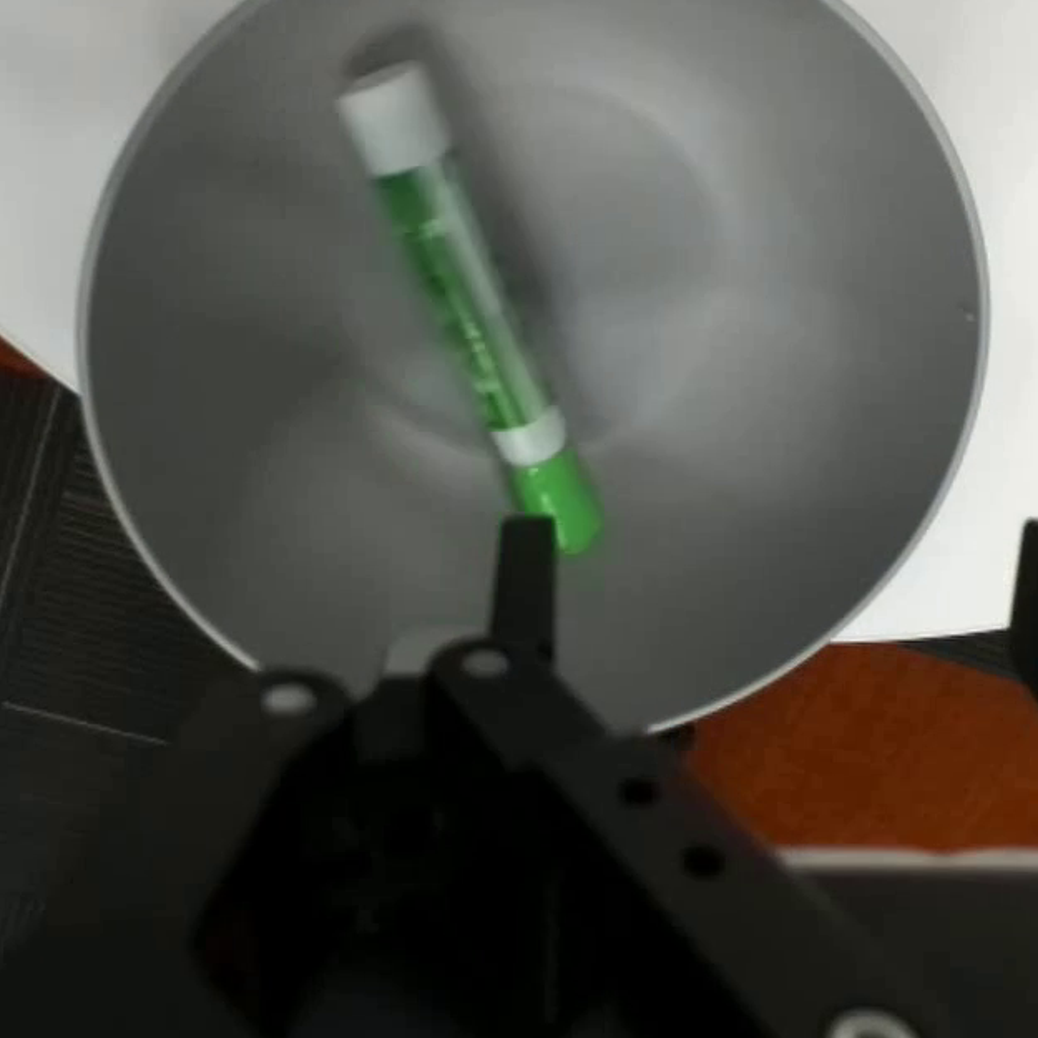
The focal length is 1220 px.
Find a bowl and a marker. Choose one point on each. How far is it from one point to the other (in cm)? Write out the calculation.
Bowl: pixel (816, 261), depth ≈ 26.9 cm
Marker: pixel (467, 304), depth ≈ 26.0 cm
Gap across the image ≈ 7.7 cm
Depth gap = 26.9 − 26.0 = 0.9 cm
Total distance = √(gap across the image² + depth gap²) = √(7.7² + 0.9²) = 7.8 cm
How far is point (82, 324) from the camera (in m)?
0.206
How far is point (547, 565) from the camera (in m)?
0.146
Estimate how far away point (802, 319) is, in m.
0.277
